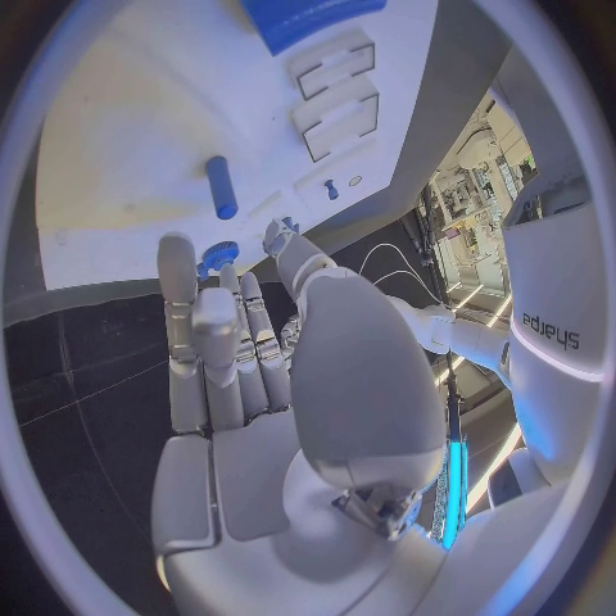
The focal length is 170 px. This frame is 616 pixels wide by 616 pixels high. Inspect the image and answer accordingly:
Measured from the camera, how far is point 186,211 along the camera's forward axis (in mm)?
137

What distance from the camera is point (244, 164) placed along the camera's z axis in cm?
12.9

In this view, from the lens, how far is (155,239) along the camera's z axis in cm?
14.2

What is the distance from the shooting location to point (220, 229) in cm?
20.5

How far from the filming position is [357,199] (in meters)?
0.306

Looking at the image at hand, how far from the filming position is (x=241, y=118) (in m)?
0.089

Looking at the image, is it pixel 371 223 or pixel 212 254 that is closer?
pixel 212 254

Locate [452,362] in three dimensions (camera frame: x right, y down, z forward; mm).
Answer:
(612, 181, 533)

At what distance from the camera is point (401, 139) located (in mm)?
167

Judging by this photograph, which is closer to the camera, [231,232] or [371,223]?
[231,232]

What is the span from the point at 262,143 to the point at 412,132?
20.1cm

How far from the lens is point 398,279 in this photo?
67.6 centimetres

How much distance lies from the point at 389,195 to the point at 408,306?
250 mm

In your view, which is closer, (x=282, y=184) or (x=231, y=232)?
(x=282, y=184)

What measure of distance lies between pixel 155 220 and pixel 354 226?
0.490 meters

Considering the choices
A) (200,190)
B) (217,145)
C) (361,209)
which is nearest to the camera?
(217,145)

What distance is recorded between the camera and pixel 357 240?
0.709 meters

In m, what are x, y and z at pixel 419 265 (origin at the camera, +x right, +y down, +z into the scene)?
(0.520, -0.150, 0.657)

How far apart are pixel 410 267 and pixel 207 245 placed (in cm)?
75.6

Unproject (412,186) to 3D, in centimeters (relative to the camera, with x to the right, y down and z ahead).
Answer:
(28.0, -24.5, 34.5)

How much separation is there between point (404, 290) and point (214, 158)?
30.08 inches

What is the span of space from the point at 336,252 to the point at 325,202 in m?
0.490

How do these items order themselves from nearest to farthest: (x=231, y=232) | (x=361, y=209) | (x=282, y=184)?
1. (x=282, y=184)
2. (x=231, y=232)
3. (x=361, y=209)
